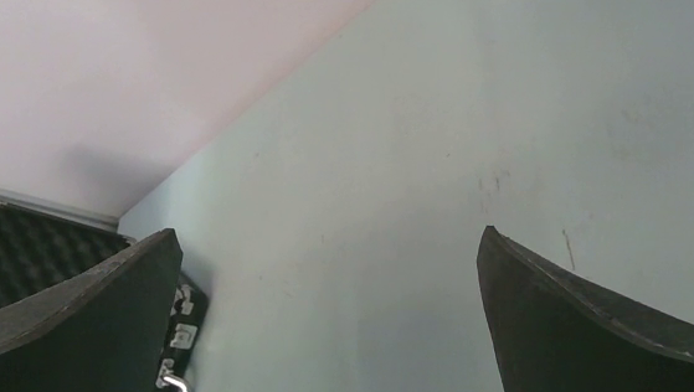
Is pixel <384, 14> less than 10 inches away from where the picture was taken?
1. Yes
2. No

2

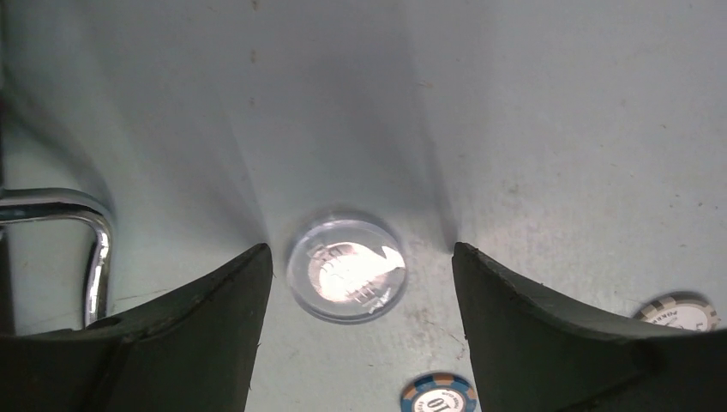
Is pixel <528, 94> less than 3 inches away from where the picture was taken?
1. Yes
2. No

2

